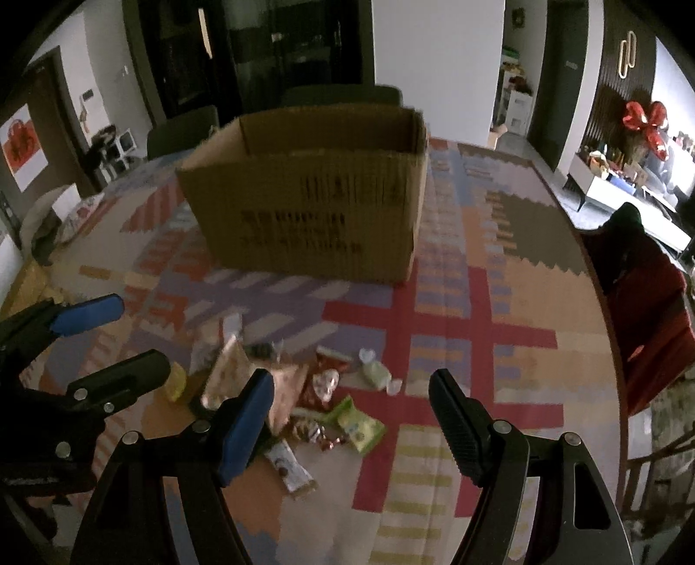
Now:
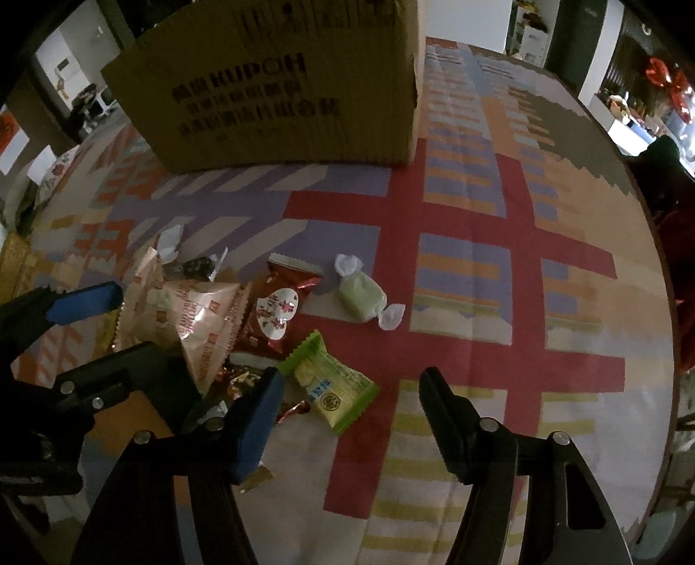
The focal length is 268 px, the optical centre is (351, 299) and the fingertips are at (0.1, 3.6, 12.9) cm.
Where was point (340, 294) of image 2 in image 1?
[363, 373]
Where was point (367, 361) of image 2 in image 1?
[380, 413]
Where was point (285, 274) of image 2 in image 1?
[330, 361]
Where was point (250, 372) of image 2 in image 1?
[305, 421]
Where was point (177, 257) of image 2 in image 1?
[243, 340]
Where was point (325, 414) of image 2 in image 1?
[355, 444]
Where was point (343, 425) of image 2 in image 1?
[366, 450]
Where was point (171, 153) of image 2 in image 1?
[226, 252]
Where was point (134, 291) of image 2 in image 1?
[220, 364]
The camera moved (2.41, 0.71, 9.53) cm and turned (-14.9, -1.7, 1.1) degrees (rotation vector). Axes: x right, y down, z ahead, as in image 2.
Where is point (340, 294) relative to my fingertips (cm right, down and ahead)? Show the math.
Match in image 1: (363, 373)
Lens distortion: small
With the camera's turn undone = (363, 373) rotated by (14.9, 1.7, -1.1) degrees = (371, 301)
Parallax in x = 371 - 340 = 31 px
Pixels from centre = 371 - 351 = 20 px
Depth = (focal length * move right - pixels from centre * move ahead) / parallax = (268 * 2.41 - 20 * 9.53) / 31 = (645.88 - 190.6) / 31 = 455.28 / 31 = 14.7 cm
Right of the camera = (x - centre x) * depth / focal length = (340 - 351) * 14.7 / 268 = -0.6 cm
Down from the camera = (y - centre y) * depth / focal length = (294 - 299) * 14.7 / 268 = -0.3 cm
From the fingertips = (right, down, depth) - fingertips = (-0.6, -0.3, 14.7) - (0.1, 3.6, 12.9) = (-0.7, -3.9, 1.8) cm
Is that point where the fingertips would close? no
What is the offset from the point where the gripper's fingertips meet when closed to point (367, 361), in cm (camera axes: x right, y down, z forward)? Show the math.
Match in image 1: (380, 413)
Lens distortion: too large to triangulate
Depth by eye ~ 13.7 cm
Right of the camera = (x - centre x) * depth / focal length = (367 - 351) * 13.7 / 268 = 0.8 cm
Down from the camera = (y - centre y) * depth / focal length = (361 - 299) * 13.7 / 268 = 3.2 cm
From the fingertips = (right, down, depth) - fingertips = (0.8, 3.2, 13.7) - (0.1, 3.6, 12.9) = (0.7, -0.4, 0.8) cm
Is that point where the fingertips would close? maybe
